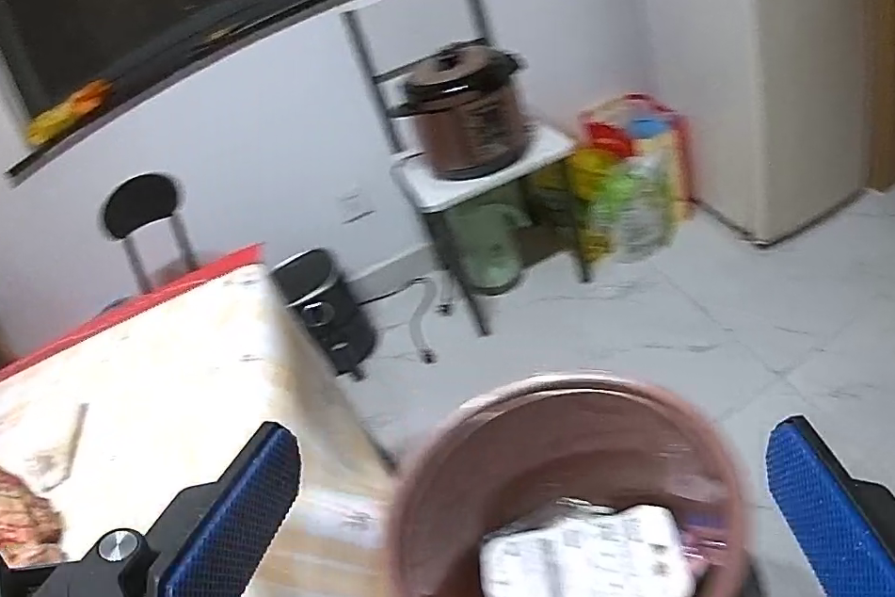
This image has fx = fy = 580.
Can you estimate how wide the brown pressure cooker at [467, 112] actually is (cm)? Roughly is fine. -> Approximately 26 centimeters.
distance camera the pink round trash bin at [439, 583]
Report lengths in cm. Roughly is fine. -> Somewhere near 40 centimeters.
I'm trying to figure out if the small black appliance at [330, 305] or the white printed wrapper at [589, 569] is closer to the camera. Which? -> the white printed wrapper
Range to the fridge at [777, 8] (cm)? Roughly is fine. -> 116 centimeters or so.
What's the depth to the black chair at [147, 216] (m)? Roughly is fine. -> Somewhere near 1.11 meters.
